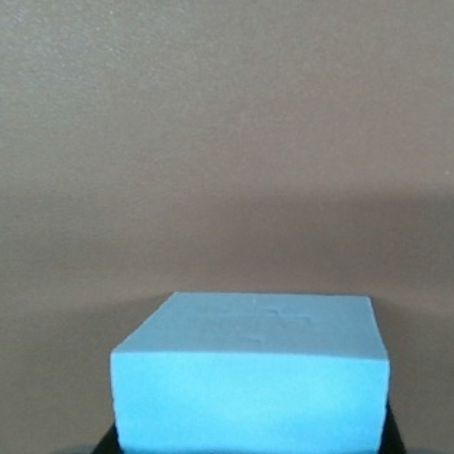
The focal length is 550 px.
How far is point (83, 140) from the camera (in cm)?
16.7
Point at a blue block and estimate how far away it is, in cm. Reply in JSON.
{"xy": [251, 394], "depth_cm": 12.3}
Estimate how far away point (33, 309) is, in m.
0.175
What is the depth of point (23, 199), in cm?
16.9
